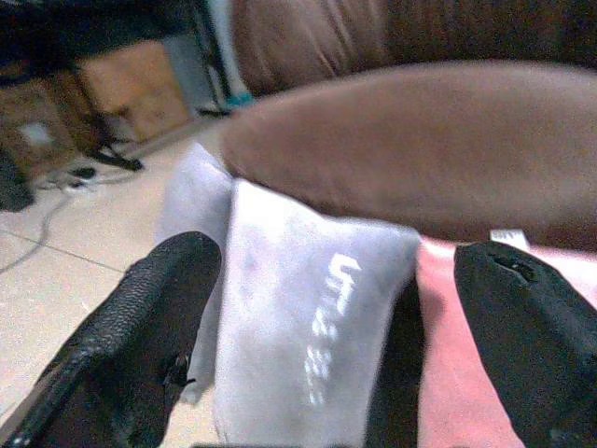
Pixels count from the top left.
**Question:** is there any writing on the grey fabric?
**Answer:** yes, there is

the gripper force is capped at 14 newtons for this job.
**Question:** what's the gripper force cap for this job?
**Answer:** the gripper force is capped at 14 newtons.

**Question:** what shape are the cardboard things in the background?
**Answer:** boxy, with flat sides

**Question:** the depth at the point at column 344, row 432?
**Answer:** 39.3cm

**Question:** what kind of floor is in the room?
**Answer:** light tiled floor

